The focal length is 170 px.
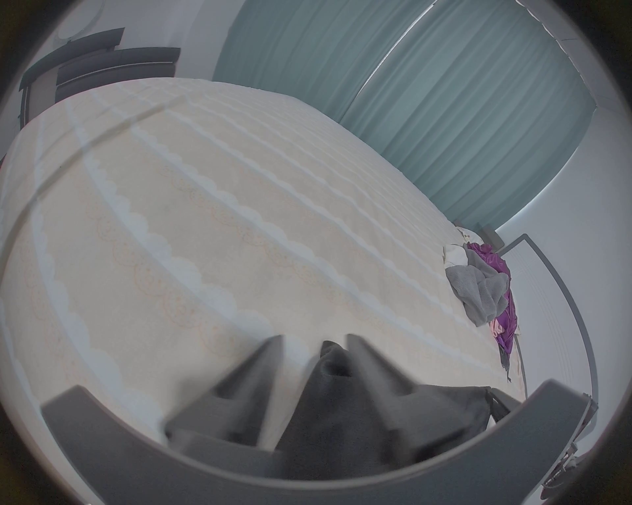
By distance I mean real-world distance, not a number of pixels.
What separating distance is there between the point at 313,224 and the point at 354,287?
0.262 ft

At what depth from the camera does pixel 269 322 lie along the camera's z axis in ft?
0.34

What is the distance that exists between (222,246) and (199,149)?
0.486 feet

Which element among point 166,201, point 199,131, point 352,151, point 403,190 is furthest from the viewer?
point 403,190

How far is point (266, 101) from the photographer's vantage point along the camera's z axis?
462 millimetres

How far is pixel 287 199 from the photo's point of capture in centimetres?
18.8

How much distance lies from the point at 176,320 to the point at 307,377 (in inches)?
3.40

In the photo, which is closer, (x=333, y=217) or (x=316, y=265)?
(x=316, y=265)

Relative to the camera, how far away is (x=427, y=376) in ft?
0.45

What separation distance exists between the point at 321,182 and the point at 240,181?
5.08 inches

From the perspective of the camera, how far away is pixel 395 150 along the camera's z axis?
3.769 feet

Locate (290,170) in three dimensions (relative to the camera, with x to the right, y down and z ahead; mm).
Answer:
(-37, -119, 230)

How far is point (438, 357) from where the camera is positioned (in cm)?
16.4

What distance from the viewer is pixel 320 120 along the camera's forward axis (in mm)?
655

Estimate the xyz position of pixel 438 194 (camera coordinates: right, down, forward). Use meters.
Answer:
(1.042, -0.496, 1.210)

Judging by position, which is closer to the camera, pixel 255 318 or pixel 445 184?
pixel 255 318

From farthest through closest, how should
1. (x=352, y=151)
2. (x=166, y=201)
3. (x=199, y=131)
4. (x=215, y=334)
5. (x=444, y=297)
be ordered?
1. (x=352, y=151)
2. (x=444, y=297)
3. (x=199, y=131)
4. (x=166, y=201)
5. (x=215, y=334)

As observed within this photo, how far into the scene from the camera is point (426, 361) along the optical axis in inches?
5.93

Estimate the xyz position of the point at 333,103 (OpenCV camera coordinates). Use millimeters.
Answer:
(145, -1197, 1086)

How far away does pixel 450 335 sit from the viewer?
203mm

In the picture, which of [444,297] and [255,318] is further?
[444,297]

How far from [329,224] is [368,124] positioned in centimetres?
138.4

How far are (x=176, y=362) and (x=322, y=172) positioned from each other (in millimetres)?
306
